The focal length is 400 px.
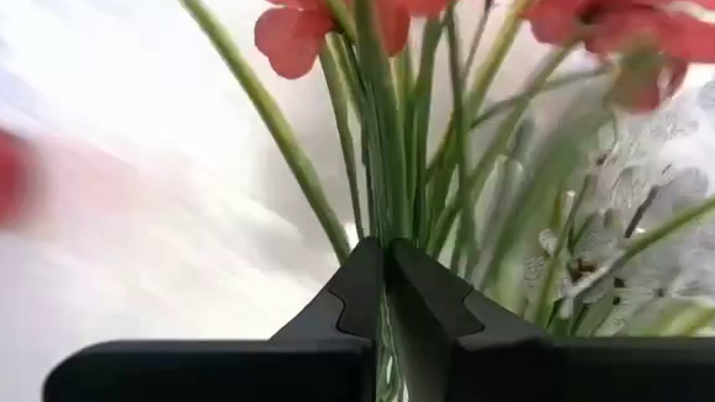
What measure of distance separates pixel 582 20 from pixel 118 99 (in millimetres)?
221

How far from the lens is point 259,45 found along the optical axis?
0.19 m

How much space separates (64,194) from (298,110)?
0.450 ft

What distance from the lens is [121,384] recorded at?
0.114 ft

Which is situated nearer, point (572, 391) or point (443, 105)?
point (572, 391)

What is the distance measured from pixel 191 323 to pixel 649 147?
22.9cm

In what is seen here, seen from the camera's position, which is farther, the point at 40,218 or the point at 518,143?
the point at 40,218

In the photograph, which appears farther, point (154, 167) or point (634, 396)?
point (154, 167)

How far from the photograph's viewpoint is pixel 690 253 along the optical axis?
165mm

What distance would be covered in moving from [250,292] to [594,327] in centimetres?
15.7

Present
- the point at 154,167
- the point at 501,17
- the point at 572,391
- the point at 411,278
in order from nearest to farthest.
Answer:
the point at 572,391 → the point at 411,278 → the point at 501,17 → the point at 154,167

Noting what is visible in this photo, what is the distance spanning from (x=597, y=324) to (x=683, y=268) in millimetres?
42

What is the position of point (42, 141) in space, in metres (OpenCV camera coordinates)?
(-0.170, -0.032, 0.212)

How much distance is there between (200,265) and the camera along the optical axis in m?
0.21

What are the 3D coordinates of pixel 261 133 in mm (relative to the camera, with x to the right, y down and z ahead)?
(-47, -33, 195)

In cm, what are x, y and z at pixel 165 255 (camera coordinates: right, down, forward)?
(-10.0, 2.8, 20.8)

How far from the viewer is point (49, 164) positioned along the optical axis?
0.21 meters

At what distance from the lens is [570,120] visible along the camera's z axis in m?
0.17

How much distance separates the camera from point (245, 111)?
195 millimetres

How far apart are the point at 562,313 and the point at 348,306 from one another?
0.14 m

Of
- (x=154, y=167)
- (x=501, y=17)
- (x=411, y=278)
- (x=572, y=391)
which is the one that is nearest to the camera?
(x=572, y=391)

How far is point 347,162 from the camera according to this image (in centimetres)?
19.1

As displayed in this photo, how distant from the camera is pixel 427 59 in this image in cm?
17.2
